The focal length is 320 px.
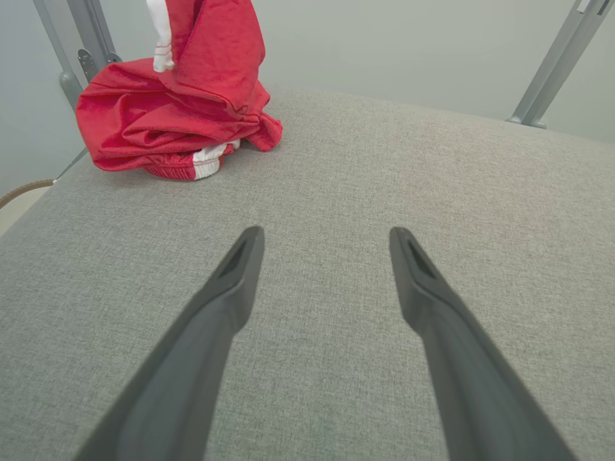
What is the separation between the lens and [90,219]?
0.846 feet

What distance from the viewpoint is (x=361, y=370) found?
0.192 meters

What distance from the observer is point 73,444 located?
166 millimetres

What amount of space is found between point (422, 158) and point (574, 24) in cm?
56.1

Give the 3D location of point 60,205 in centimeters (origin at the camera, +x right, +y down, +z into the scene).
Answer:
(-21.8, -2.2, 27.5)

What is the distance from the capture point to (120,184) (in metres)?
0.285

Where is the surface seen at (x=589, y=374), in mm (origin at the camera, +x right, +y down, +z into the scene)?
(185, 95, 192)

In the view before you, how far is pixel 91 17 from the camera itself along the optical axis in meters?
0.675

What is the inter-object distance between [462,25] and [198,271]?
0.690 meters

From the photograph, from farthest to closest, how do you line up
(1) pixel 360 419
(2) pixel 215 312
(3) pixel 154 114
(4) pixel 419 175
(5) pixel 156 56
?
1. (4) pixel 419 175
2. (3) pixel 154 114
3. (5) pixel 156 56
4. (1) pixel 360 419
5. (2) pixel 215 312

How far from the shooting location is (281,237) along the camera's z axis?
24.8 cm

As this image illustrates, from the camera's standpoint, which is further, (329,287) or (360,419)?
(329,287)

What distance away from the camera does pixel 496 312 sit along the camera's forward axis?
215 millimetres

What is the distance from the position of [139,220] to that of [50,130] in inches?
22.73

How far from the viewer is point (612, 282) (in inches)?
9.19

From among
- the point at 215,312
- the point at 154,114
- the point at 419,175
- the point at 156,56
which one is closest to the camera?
the point at 215,312

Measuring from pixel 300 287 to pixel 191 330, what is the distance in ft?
0.505

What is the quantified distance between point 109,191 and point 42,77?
537 mm

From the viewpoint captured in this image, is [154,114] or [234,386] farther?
[154,114]

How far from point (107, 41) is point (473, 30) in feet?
2.684

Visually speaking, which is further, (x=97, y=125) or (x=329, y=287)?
(x=97, y=125)

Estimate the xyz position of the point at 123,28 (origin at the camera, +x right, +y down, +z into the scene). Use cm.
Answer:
(-42.6, -46.8, 69.9)

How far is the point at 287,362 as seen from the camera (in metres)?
0.193
